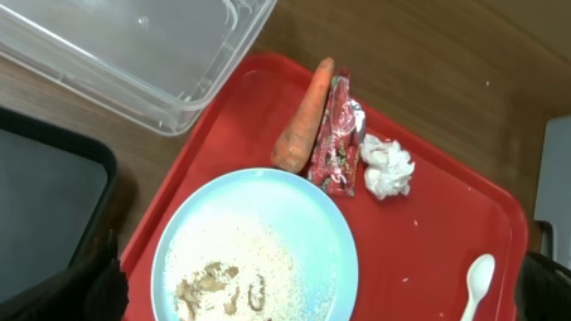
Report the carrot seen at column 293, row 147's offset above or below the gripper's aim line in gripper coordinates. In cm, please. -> down by 11.2
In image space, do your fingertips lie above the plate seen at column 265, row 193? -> no
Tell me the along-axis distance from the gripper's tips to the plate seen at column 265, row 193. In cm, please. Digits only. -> 25.2
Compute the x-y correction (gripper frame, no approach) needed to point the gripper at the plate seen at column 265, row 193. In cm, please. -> left by 5.3, down by 15.3
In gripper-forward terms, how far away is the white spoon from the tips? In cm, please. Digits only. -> 27.3
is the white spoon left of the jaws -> no
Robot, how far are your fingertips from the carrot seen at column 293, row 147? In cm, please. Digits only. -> 29.1
